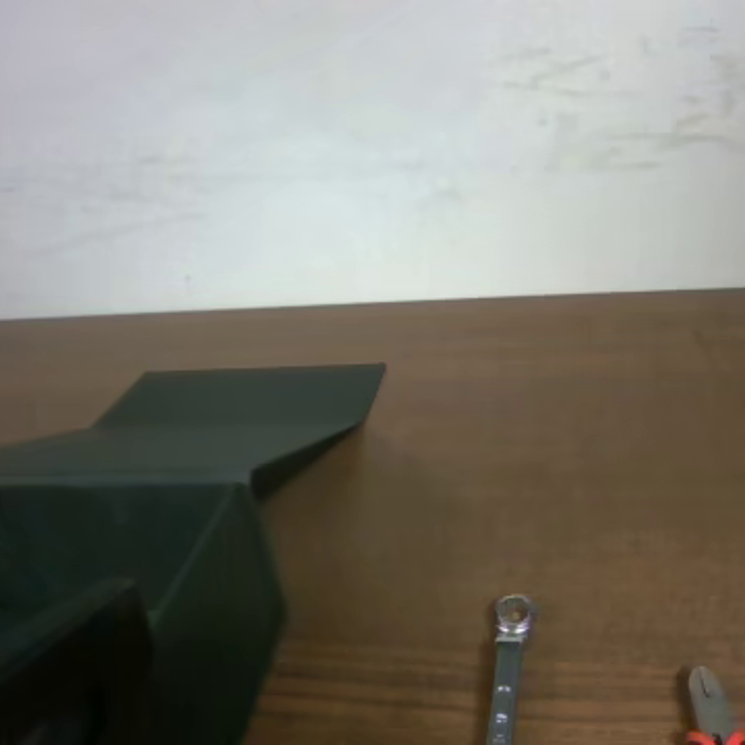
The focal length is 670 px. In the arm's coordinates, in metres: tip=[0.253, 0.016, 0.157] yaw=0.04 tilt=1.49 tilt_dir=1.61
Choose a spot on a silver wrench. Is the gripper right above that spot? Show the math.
Silver wrench: at (516, 609)
Spot straight below the gripper: below the image
Gap right in the image ≈ 0.006 m
Gap up in the image ≈ 0.166 m
Image right, in the arm's axes = (cos(yaw), sin(yaw)) = (cos(0.04), sin(0.04)) = (0.999, 0.040)
Image up, in the arm's axes = (-sin(yaw), cos(yaw)) = (-0.040, 0.999)
Move = gap right * image right + gap up * image up = 0.006 * (0.999, 0.040) + 0.166 * (-0.040, 0.999) = (-0.001, 0.166) m
Target = tip + move = (0.253, 0.016) + (-0.001, 0.166) = (0.252, 0.182) m
Distance to move = sqrt((-0.001)^2 + 0.166^2) = 0.166 m
Lined up (within 0.02 m)? 0.166 >= 0.02, so no
